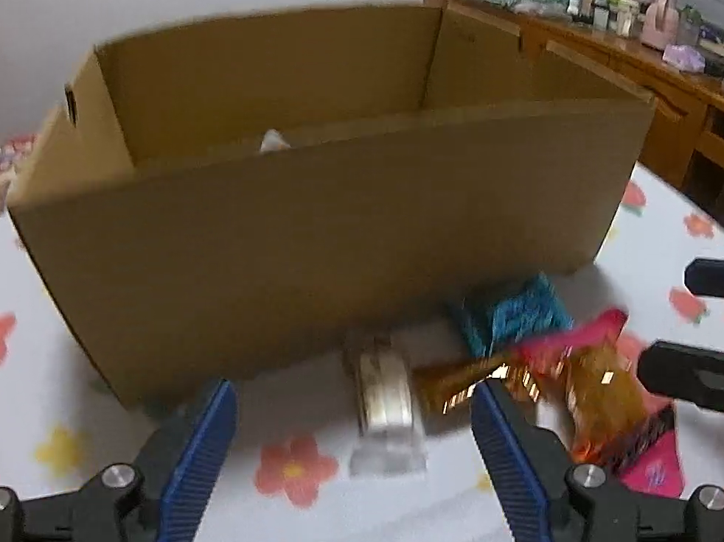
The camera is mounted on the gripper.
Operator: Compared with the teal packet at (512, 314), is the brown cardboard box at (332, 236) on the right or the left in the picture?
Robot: left
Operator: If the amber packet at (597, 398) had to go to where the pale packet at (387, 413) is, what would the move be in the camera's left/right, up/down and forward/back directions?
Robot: left 0.093m, down 0.005m, forward 0.013m
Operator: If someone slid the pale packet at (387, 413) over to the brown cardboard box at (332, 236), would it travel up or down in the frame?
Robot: up
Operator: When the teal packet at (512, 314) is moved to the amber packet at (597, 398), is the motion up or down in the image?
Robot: down
